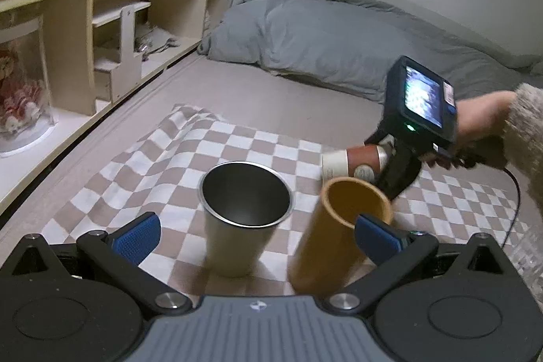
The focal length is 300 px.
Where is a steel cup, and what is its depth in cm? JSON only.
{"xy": [245, 213], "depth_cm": 29.8}
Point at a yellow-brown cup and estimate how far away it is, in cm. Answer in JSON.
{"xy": [337, 233], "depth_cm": 22.7}
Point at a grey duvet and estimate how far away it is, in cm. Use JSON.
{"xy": [337, 36], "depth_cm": 100.5}
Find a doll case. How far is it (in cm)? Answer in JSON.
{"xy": [10, 95], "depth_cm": 37.4}
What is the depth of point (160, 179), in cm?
40.3
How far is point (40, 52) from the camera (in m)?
0.382
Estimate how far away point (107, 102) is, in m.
0.569
